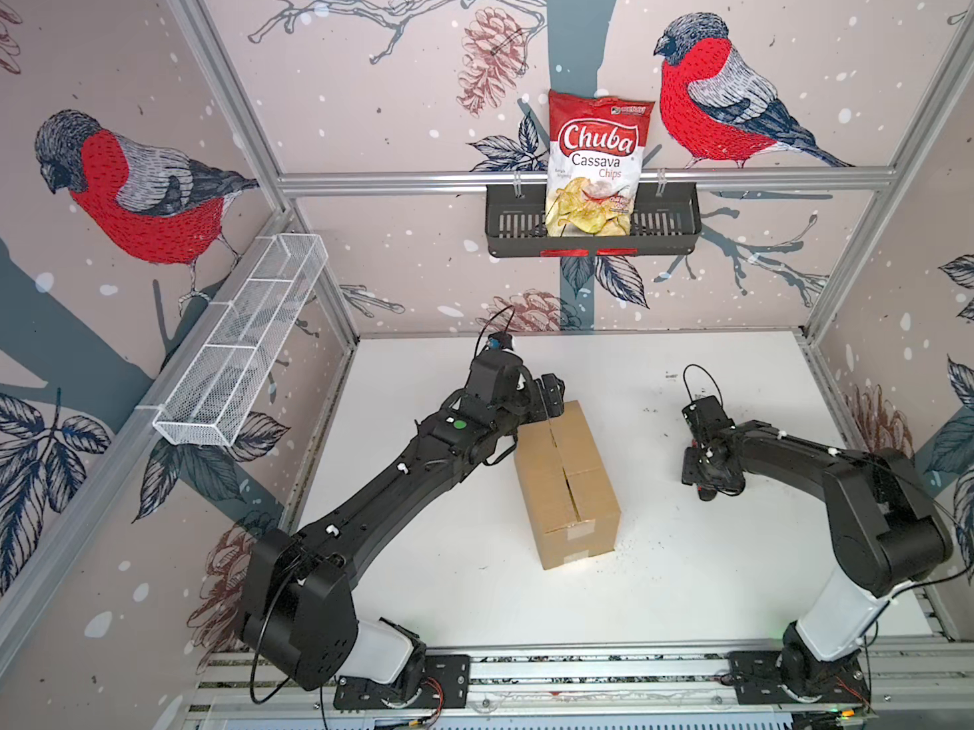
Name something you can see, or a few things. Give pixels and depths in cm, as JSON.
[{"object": "brown cardboard express box", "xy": [574, 507], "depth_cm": 76.3}, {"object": "aluminium base rail", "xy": [929, 697], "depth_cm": 73.5}, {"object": "Chuba cassava chips bag", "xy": [595, 142], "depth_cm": 84.4}]
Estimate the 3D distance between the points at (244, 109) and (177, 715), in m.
0.96
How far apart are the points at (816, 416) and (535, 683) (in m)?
0.80
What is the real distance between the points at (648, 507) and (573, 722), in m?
0.37
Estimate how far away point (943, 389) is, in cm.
83.2
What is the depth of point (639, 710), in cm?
71.6
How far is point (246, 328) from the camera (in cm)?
81.8
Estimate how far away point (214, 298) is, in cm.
79.1
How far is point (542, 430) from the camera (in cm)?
85.9
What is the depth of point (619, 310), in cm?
125.1
